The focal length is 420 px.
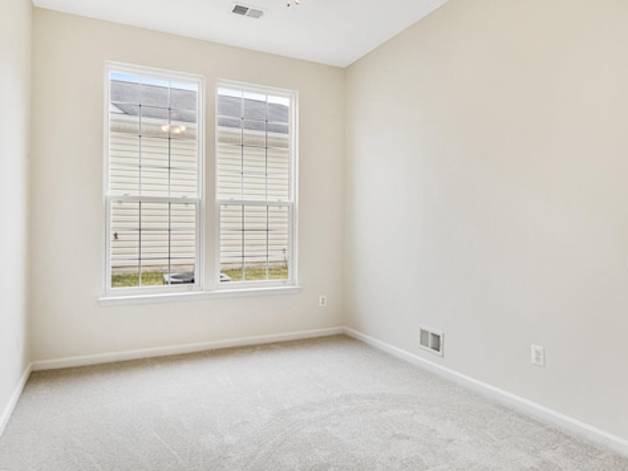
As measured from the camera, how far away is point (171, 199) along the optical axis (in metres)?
3.89

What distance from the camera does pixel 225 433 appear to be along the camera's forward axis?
2447mm

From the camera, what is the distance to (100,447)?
7.47 ft

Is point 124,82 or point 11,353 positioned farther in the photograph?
point 124,82

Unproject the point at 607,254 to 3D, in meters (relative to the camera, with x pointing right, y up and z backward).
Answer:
(1.59, -0.10, -2.33)

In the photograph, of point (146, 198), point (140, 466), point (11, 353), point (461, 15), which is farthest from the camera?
point (146, 198)

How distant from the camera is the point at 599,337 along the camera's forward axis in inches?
93.2

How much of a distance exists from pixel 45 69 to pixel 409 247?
3.37m

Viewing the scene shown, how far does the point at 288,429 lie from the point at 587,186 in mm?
2205

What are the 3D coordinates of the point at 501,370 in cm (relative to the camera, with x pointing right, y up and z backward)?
(127, -92, -293)

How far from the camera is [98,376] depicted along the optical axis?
3.30 m

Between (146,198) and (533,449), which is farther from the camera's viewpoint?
(146,198)

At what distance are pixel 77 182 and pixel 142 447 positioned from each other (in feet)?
7.39

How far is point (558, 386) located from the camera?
2572 millimetres

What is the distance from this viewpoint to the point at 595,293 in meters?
2.38

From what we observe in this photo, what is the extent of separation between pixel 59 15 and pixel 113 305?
246 centimetres

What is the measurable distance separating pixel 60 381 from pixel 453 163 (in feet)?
11.2

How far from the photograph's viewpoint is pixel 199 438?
7.82ft

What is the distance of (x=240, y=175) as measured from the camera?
4.23 metres

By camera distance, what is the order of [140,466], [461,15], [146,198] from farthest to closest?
1. [146,198]
2. [461,15]
3. [140,466]

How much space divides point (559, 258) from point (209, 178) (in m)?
2.95

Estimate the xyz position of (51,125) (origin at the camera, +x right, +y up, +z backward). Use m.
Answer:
(-2.14, 0.90, -3.37)

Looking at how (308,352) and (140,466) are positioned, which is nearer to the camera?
(140,466)
